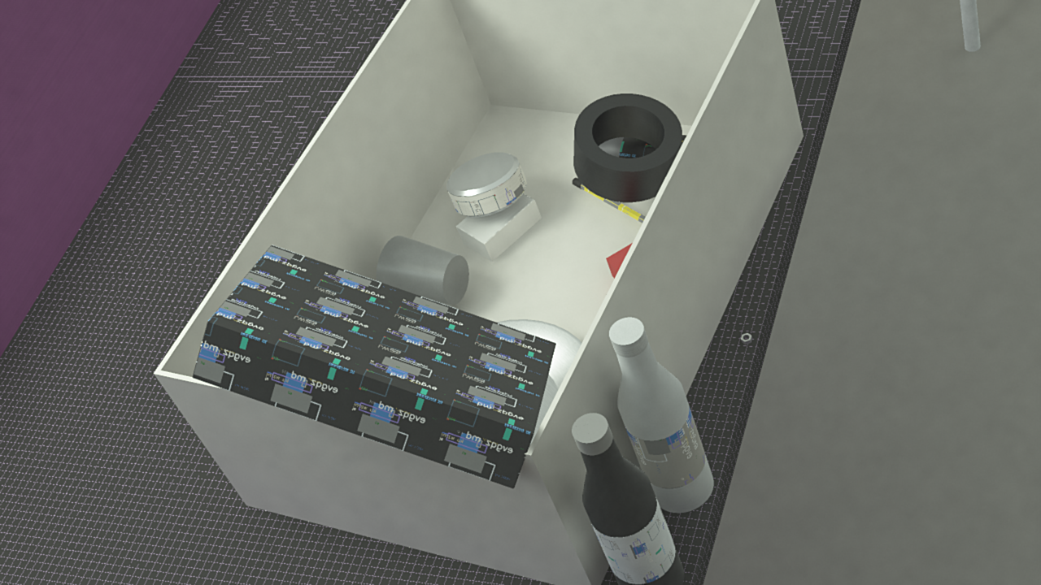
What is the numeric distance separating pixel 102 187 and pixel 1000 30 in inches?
68.31

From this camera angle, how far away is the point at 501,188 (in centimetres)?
177.5

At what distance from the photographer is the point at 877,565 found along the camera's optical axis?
2.364 meters

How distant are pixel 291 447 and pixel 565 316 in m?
0.351

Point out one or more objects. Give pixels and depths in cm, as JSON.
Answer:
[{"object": "cup", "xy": [423, 270], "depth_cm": 173.4}]

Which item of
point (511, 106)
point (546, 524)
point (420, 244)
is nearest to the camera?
point (546, 524)

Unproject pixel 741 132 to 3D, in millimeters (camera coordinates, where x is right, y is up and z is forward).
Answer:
(221, 160, 1641)

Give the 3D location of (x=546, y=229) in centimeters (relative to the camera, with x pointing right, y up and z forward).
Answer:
(2.8, 7.0, 181.8)

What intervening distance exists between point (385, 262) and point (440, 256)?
6.1cm

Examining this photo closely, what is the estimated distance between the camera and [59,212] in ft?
6.625

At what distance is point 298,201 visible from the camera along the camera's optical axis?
167.2cm

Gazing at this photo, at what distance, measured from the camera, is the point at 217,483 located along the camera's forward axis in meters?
1.708

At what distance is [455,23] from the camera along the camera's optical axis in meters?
1.888

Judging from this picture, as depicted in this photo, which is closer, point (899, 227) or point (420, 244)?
point (420, 244)

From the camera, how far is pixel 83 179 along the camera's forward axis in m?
2.057

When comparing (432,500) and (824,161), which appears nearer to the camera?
(432,500)

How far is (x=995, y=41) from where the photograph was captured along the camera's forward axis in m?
3.011

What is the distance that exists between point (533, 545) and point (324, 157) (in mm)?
486
